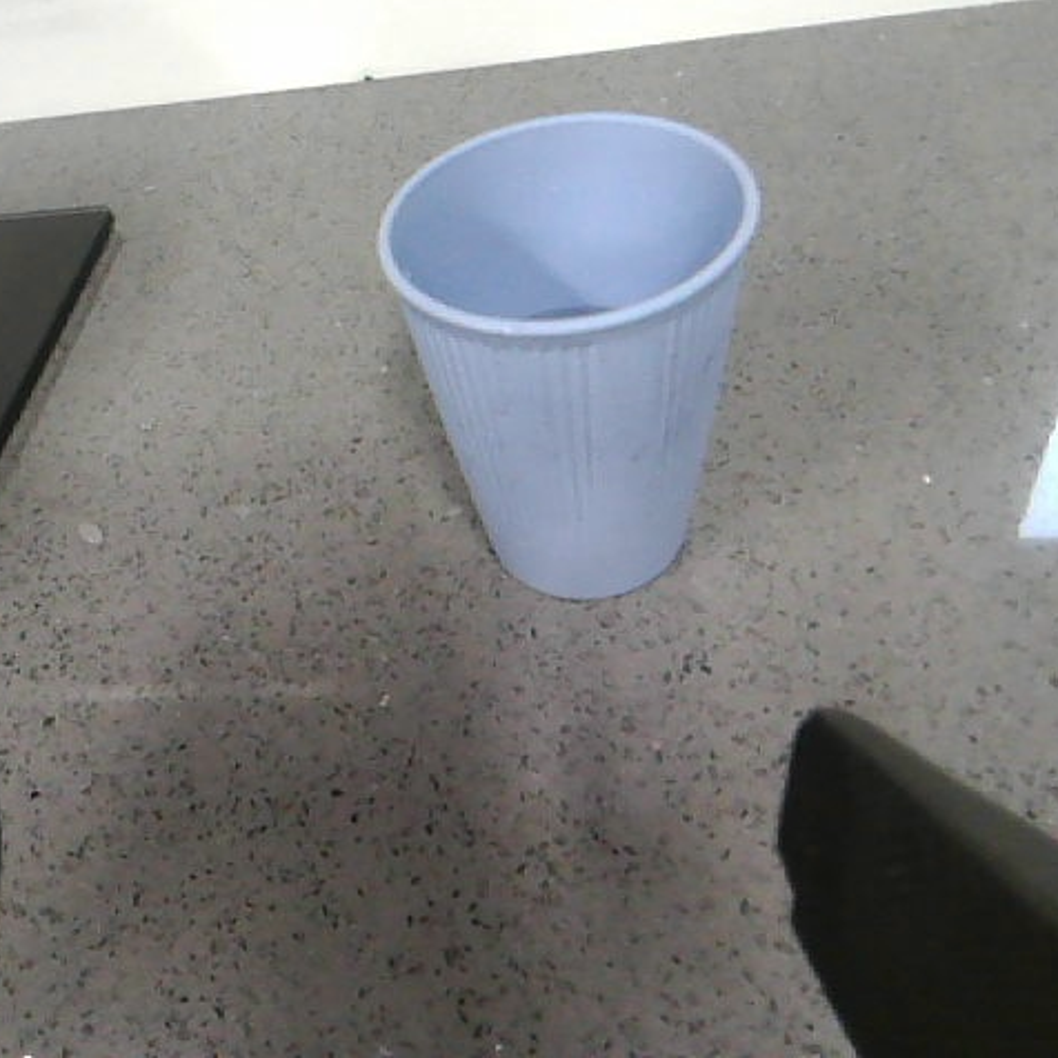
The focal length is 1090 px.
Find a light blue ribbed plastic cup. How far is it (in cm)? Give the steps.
Position in the image: (563, 256)
Endpoints: (496, 550), (593, 114)
Apparent size = √((593 - 496)² + (550 - 114)²) = 447 px
True size ≈ 11.3 cm
Depth = focal length × true size / apparent size = 1090 × 11.3 / 447 = 27.6 cm
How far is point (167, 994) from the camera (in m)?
0.247
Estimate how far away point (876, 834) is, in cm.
9.9
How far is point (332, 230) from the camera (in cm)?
45.0
